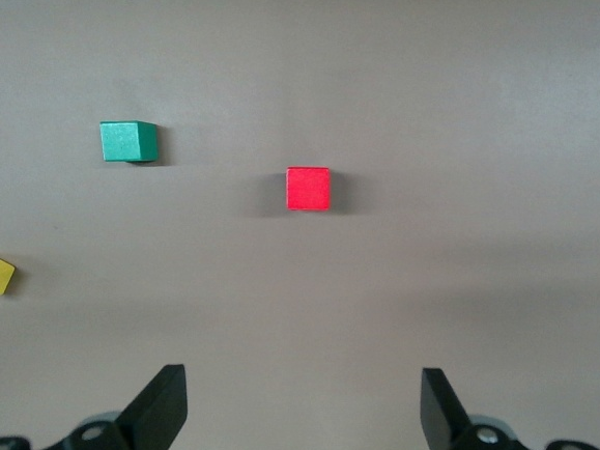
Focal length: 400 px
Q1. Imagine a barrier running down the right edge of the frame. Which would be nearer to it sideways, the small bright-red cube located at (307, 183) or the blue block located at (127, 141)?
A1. The small bright-red cube

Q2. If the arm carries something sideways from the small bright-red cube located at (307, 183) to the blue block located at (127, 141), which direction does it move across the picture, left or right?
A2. Left

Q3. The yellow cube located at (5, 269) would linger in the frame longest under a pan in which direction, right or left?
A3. Left

